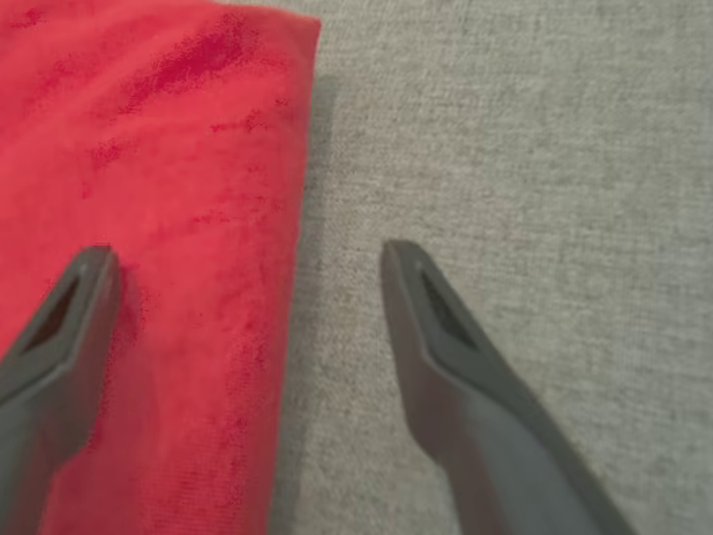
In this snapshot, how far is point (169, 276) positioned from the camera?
4.48 inches

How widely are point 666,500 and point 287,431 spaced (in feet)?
0.185

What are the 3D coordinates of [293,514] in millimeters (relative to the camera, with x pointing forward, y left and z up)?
(113, 11, -40)

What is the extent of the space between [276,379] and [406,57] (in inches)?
3.22

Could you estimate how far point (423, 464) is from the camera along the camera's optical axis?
0.112 metres

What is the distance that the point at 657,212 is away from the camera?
0.406 ft

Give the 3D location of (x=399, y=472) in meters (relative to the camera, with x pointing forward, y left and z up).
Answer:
(0.113, -0.006, -0.033)

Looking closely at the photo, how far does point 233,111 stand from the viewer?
0.414 feet

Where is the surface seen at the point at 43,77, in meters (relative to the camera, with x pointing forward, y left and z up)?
(0.133, 0.067, 0.041)

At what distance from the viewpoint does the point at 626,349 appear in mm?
115

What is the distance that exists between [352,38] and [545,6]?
4.3 cm

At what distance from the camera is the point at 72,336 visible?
0.083 m

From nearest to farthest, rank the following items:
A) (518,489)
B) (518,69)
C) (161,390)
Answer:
(518,489), (161,390), (518,69)

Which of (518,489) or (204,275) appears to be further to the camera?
(204,275)

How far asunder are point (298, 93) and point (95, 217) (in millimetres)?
48

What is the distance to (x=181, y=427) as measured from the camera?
0.104 meters

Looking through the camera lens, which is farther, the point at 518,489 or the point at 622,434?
the point at 622,434

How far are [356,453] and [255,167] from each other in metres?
0.053

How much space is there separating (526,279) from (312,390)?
0.042 m

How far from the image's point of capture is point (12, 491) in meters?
0.066

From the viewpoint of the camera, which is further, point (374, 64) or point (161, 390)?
point (374, 64)

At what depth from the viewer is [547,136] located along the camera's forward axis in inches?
5.34

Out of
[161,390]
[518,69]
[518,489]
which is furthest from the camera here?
[518,69]
